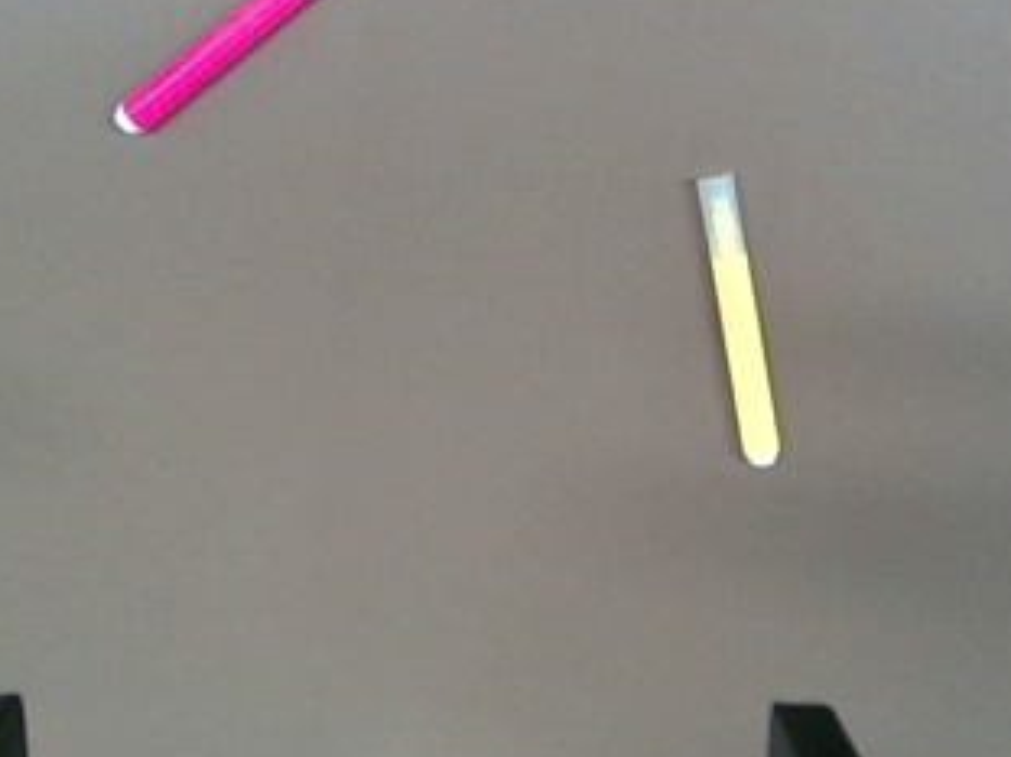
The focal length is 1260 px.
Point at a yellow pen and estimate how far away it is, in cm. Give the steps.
Position in the image: (716, 190)
Endpoints: (715, 178), (764, 466)
Size in the image = √((764 − 715)² + (466 − 178)²) = 292 px
Real size ≈ 13.2 cm
Depth = focal length × real size ÷ size in the image = 1260 × 13.2 ÷ 292 = 57.0 cm
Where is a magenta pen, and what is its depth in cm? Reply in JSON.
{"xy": [216, 50], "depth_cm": 52.8}
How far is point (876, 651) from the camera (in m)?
0.59
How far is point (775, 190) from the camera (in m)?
0.55
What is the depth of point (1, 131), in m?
0.55
